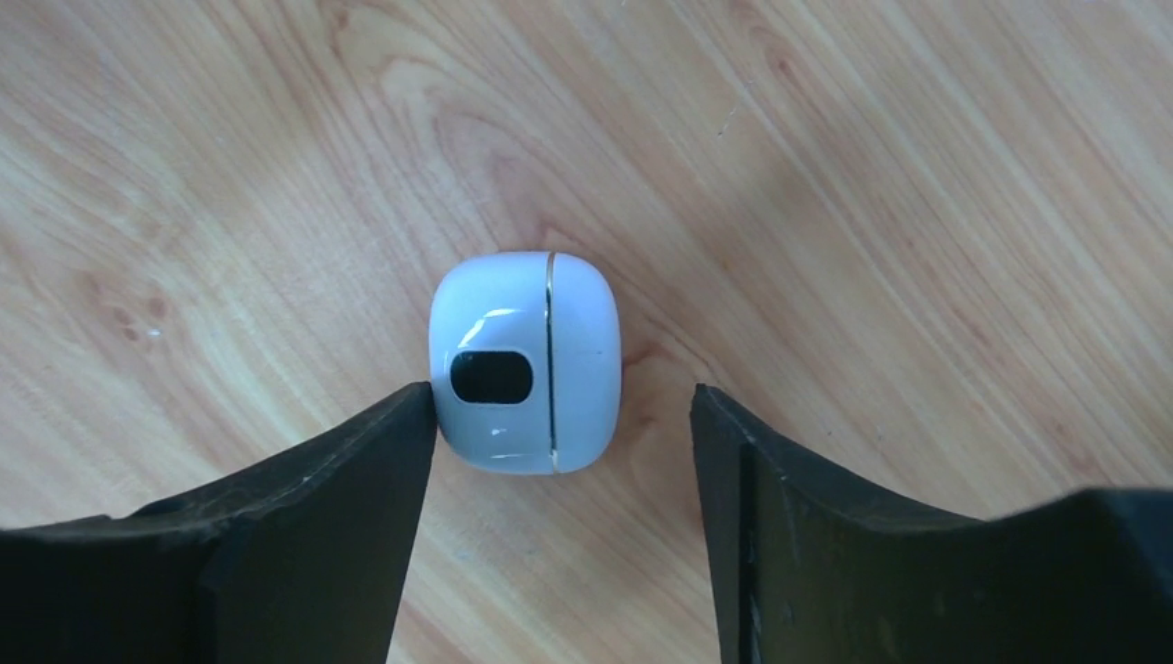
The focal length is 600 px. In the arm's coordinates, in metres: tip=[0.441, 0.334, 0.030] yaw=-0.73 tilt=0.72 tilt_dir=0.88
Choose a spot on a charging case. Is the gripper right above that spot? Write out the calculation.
Charging case: at (526, 364)
Where the gripper would land: (557, 400)
Gap right in the image ≈ -0.006 m
Gap up in the image ≈ 0.012 m
Image right, in the arm's axes = (cos(yaw), sin(yaw)) = (cos(-0.73), sin(-0.73)) = (0.745, -0.667)
Image up, in the arm's axes = (-sin(yaw), cos(yaw)) = (0.667, 0.745)
Move = gap right × image right + gap up × image up = -0.006 × (0.745, -0.667) + 0.012 × (0.667, 0.745) = (0.004, 0.013) m
Target = tip + move = (0.441, 0.334) + (0.004, 0.013) = (0.445, 0.347) m
Length of the move = √(0.004² + 0.013²) = 0.014 m
Lined up (within 0.02 m)? 0.014 < 0.02, so yes
